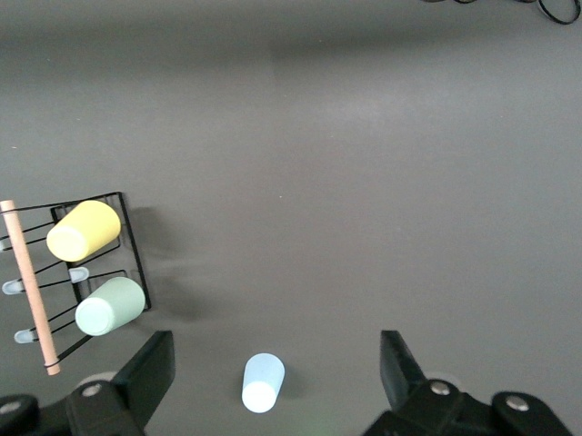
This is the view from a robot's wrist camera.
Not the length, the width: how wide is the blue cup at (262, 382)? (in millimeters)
68 mm
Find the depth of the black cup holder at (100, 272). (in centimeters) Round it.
66 cm
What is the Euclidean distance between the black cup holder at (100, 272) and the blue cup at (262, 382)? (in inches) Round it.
14 in
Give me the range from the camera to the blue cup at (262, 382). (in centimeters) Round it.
59 cm
